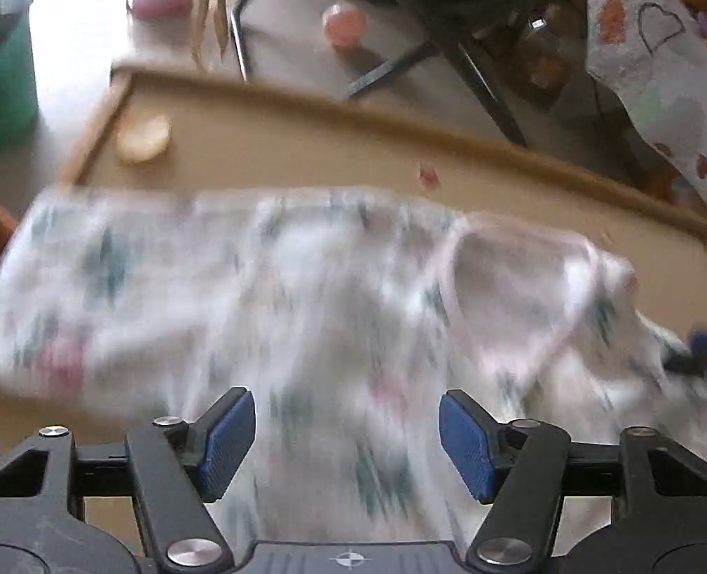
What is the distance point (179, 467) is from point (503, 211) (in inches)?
10.94

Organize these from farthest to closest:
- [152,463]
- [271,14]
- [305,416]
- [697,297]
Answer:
[271,14]
[697,297]
[305,416]
[152,463]

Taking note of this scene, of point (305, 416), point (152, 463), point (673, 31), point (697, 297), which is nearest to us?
point (152, 463)

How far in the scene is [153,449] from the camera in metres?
0.086

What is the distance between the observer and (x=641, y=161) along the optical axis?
1111mm

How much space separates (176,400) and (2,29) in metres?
0.692

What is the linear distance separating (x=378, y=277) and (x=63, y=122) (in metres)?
0.822

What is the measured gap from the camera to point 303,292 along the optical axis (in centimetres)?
24.4

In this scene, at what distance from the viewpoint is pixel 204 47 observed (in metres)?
0.941

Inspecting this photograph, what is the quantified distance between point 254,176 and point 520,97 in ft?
3.470

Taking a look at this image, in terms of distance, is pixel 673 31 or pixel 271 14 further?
pixel 271 14

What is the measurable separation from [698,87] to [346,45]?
725 mm

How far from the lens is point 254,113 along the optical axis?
306 mm

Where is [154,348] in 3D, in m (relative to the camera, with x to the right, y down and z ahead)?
(-0.085, 0.027, 0.214)

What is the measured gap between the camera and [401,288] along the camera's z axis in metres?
0.264

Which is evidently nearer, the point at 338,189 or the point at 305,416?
the point at 305,416

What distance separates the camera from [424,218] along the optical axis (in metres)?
0.288

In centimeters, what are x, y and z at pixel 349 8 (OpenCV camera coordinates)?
(-0.7, -59.1, 101.0)

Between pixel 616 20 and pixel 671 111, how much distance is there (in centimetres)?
24.7

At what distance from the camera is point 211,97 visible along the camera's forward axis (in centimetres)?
30.4

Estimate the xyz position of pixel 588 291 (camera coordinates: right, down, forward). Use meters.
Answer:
(0.130, 0.003, 0.272)

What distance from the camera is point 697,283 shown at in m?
0.341

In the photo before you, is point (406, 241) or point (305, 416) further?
point (406, 241)
